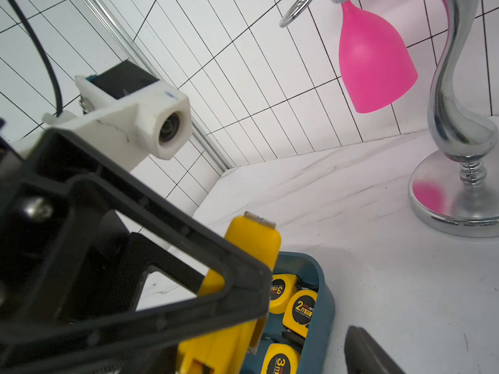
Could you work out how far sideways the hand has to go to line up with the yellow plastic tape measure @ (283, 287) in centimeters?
right 3.2
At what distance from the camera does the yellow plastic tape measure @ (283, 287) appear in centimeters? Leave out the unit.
36.0
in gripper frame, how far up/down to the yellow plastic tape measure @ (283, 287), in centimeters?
down 17.8
